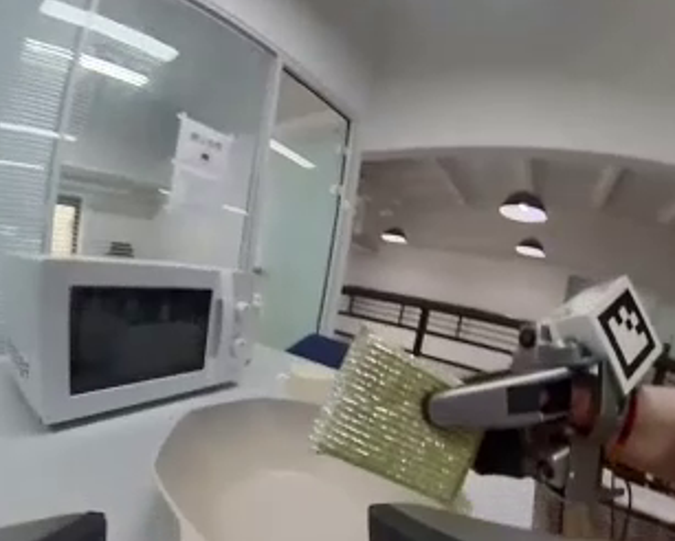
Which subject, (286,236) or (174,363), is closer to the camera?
(174,363)

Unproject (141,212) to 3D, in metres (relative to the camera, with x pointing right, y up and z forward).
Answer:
(-0.855, 0.303, 1.343)

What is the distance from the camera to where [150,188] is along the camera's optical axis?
1369 millimetres

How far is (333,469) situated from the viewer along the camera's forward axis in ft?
1.308

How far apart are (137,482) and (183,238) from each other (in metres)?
1.426

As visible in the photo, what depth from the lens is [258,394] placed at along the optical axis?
647mm

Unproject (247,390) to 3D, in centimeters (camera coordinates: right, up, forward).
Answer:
(-18.5, -25.5, 65.8)

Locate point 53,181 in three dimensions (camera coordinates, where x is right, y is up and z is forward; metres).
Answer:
(-1.049, 0.416, 0.996)

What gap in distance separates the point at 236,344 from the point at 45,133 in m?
1.185

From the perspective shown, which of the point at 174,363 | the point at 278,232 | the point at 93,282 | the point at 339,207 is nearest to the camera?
the point at 93,282

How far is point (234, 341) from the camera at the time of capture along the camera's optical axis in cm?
63.5

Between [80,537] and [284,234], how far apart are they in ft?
7.384

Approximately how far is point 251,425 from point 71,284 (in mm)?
317

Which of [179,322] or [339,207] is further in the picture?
[339,207]

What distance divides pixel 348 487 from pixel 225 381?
36.1cm

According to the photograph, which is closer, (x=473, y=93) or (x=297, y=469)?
(x=297, y=469)

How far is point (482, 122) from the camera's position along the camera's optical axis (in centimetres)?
239.0

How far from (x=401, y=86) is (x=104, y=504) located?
3.182 metres

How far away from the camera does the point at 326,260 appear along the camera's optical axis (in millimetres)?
2641

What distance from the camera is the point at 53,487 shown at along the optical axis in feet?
0.726

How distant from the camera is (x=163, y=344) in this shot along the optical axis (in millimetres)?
493

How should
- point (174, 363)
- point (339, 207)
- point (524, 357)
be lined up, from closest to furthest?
point (524, 357)
point (174, 363)
point (339, 207)

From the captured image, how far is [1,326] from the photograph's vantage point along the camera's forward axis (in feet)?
2.691
